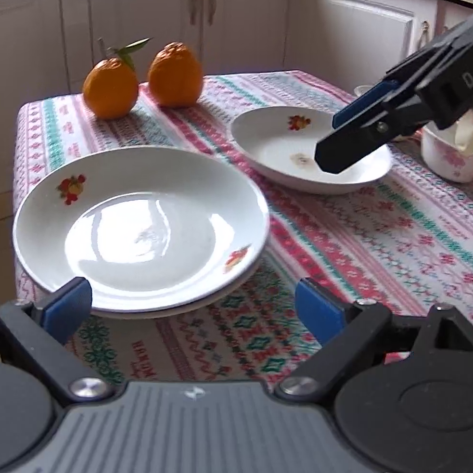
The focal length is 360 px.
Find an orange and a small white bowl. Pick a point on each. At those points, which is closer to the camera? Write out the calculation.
Orange: at (175, 77), depth ≈ 47.4 cm
Small white bowl: at (442, 157), depth ≈ 34.8 cm
Comparison: 34.8 < 47.4
Answer: small white bowl
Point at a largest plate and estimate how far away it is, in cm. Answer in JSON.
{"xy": [159, 226], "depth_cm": 28.2}
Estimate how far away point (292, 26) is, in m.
1.249
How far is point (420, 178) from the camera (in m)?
0.370
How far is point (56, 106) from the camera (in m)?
0.516
